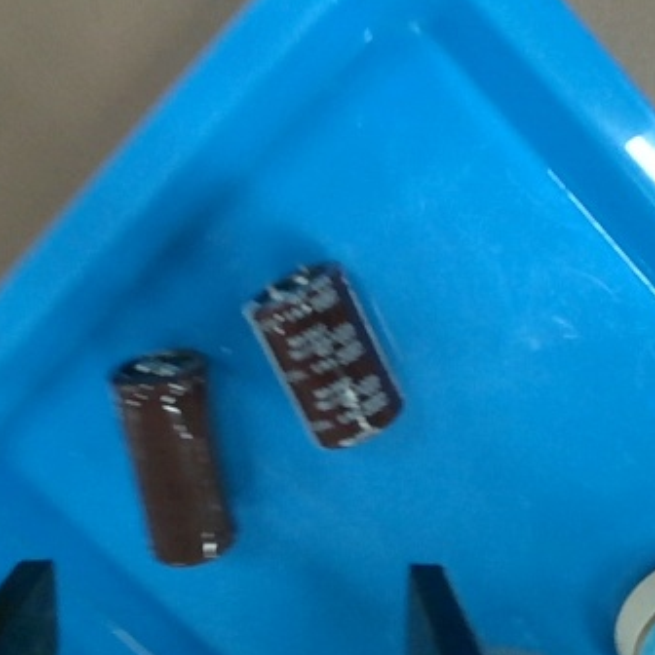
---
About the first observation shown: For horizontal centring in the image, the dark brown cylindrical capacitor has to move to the right.
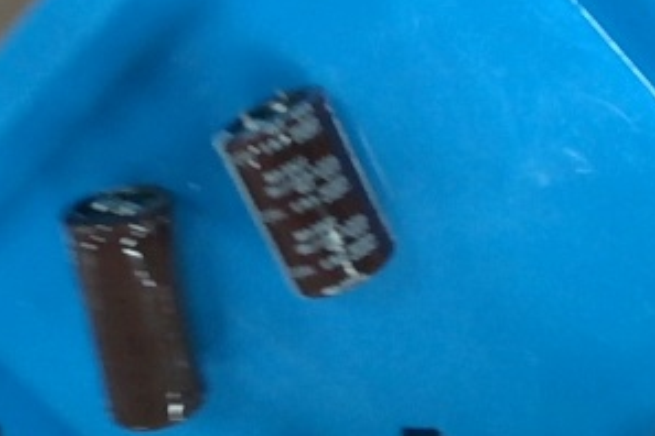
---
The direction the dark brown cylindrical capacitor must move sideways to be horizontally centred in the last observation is right.
